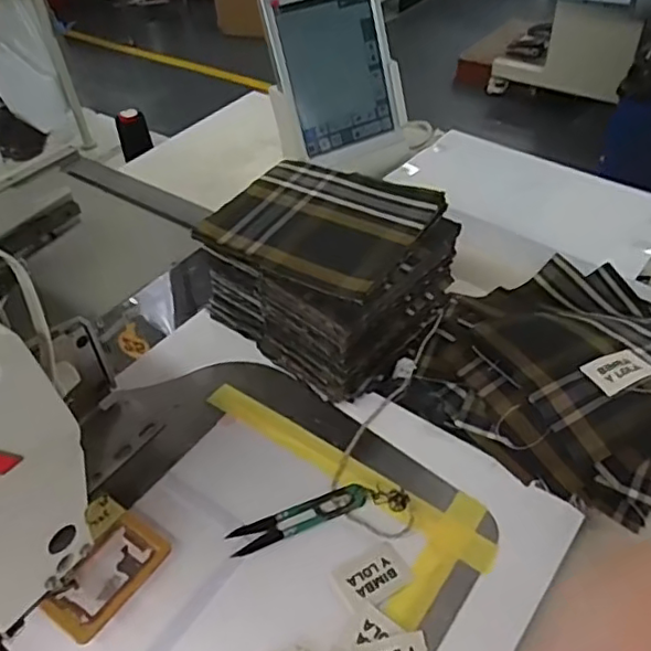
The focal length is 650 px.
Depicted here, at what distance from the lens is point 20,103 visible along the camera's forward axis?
3.350ft

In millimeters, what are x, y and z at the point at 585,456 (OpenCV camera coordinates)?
(197, 99, 493)

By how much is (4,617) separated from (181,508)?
156 millimetres

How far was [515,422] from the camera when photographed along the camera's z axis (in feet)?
1.715

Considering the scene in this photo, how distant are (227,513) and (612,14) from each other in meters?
2.429

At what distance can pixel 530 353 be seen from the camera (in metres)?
0.549

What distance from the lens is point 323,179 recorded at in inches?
23.44

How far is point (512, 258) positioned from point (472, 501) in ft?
0.987

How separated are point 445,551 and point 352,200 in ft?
0.969

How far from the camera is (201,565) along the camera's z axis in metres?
0.464

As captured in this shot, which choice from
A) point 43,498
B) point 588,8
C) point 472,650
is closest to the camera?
point 43,498

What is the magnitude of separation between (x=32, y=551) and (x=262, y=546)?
0.166 metres

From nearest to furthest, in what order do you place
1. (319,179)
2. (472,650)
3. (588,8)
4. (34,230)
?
(472,650)
(319,179)
(34,230)
(588,8)

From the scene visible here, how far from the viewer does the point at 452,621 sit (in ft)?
1.390

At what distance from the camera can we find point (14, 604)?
35.7 centimetres

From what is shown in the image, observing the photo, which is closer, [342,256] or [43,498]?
[43,498]

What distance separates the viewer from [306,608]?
0.438 meters

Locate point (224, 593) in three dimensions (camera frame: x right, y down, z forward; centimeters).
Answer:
(-7.0, 18.6, 45.1)

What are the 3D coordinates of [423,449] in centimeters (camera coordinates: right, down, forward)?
(7.9, 10.0, 52.3)

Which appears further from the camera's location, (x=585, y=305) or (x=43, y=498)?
(x=585, y=305)

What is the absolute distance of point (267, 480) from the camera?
0.509m

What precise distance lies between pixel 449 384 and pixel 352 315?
13.2cm

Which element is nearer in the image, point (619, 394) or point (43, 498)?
point (43, 498)
